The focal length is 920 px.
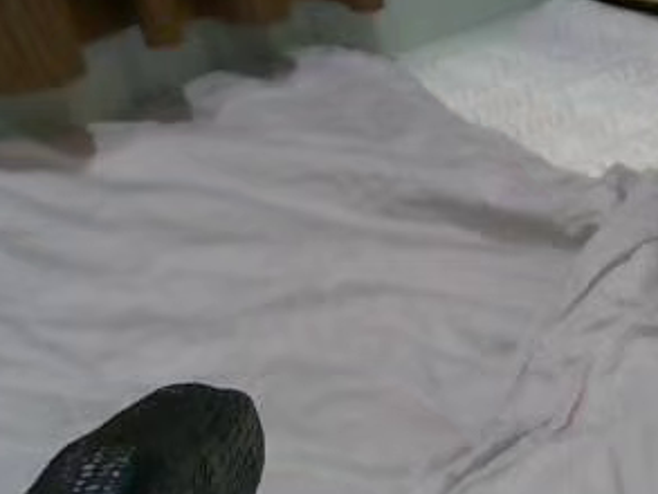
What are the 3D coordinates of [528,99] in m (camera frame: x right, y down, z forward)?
(0.239, -0.176, 1.085)

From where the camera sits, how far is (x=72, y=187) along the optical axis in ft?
3.276

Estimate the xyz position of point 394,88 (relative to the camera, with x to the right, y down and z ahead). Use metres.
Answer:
(0.080, -0.186, 1.104)

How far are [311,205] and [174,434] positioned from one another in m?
0.793

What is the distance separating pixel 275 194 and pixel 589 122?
1.182 ft

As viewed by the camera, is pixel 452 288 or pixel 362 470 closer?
pixel 362 470

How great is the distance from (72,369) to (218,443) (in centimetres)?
65.2

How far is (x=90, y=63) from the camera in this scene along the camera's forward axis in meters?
1.136

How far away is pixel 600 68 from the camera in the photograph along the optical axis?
1138mm

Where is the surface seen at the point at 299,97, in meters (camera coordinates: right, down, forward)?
(-0.031, -0.173, 1.114)

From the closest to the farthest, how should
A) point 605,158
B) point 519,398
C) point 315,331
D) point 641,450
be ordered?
point 641,450
point 519,398
point 315,331
point 605,158

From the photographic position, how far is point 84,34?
3.564ft

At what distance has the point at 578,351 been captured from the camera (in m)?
0.538

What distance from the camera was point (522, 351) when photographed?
0.574 meters

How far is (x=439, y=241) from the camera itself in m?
0.772

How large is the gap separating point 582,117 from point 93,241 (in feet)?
1.740

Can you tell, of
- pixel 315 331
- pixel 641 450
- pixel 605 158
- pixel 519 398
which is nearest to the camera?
pixel 641 450

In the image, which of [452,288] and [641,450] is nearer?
[641,450]

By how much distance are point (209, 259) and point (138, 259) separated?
2.73 inches

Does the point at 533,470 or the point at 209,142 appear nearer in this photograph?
the point at 533,470

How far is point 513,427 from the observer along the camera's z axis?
1.653 feet

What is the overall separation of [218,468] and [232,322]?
0.646 m

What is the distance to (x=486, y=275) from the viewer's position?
707 mm
